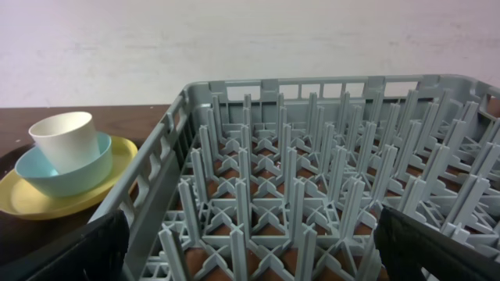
### Suppose someone pokes the light blue bowl at 70,183 so it slides right in the picture; does it go away from the centre or toward the centre of the frame?
toward the centre

### Which side of centre, right or left, is the only one the part of the light blue bowl at 70,183 is present in?
left

### In a horizontally flipped print of this photo, which half, right or left, should you tell a friend to check for the part of the yellow plate at 25,203?
right

### Laying a cloth over one half of the frame, left or right, which half leaves the part of the yellow plate at 25,203 covered?
left

